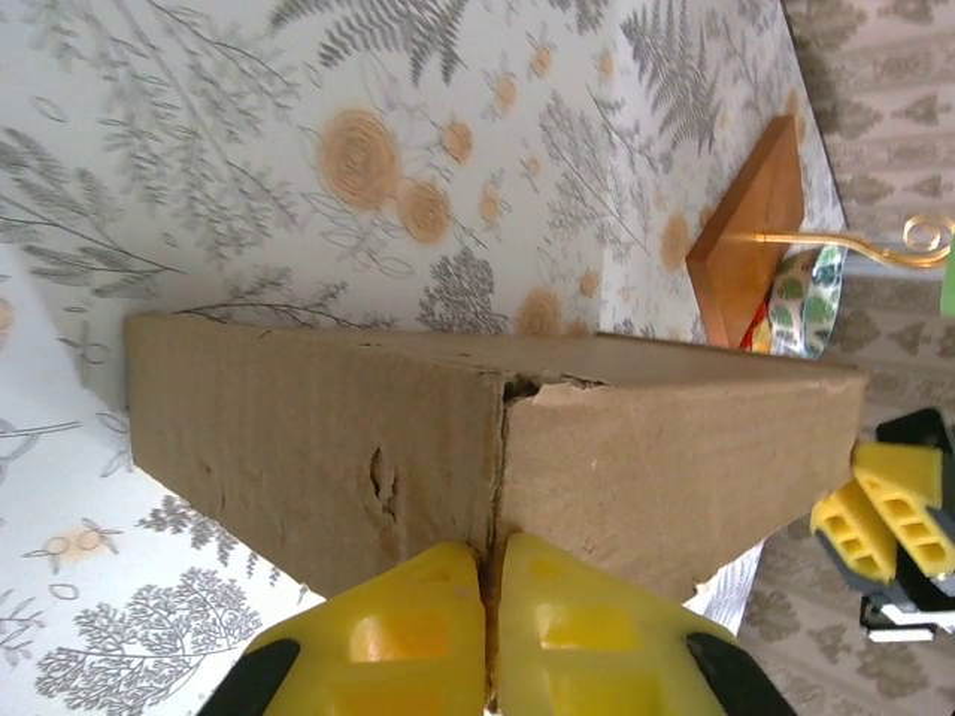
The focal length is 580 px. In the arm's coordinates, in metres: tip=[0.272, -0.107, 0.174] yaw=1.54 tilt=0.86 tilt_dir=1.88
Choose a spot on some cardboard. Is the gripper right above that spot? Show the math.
Cardboard: at (346, 451)
Going straight down, the gripper lands at: (377, 515)
Gap right in the picture ≈ -0.001 m
Gap up in the picture ≈ 0.012 m
Picture right, in the arm's axes = (cos(yaw), sin(yaw)) = (cos(1.54), sin(1.54)) = (0.031, 1.000)
Picture up, in the arm's axes = (-sin(yaw), cos(yaw)) = (-1.000, 0.031)
Move = gap right · picture right + gap up · picture up = -0.001 · (0.031, 1.000) + 0.012 · (-1.000, 0.031) = (-0.012, -0.001) m
Goal = tip + move = (0.272, -0.107) + (-0.012, -0.001) = (0.260, -0.108) m
Distance to move = √((-0.012)² + (-0.001)²) = 0.012 m
Lined up (within 0.02 m)? 0.012 < 0.02, so yes
